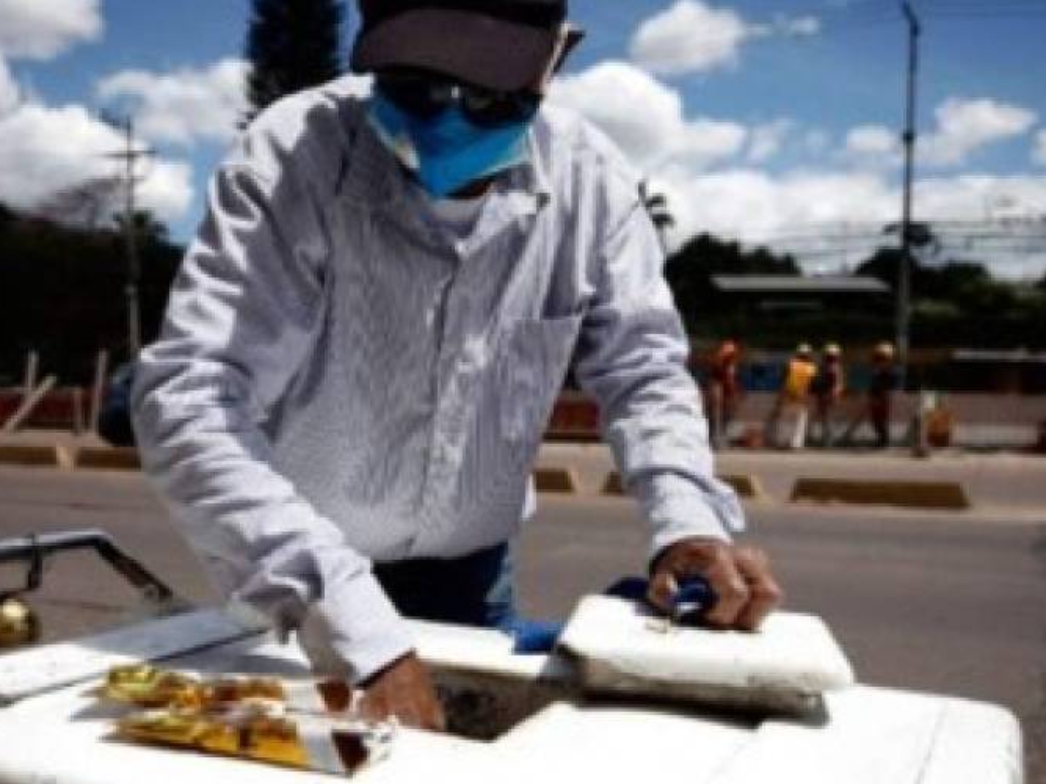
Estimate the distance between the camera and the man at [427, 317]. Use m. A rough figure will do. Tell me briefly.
1.3 m or so.
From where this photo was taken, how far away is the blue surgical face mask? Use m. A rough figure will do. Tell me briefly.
Somewhere near 1.2 m.
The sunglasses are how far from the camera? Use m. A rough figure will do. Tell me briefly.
About 1.2 m.
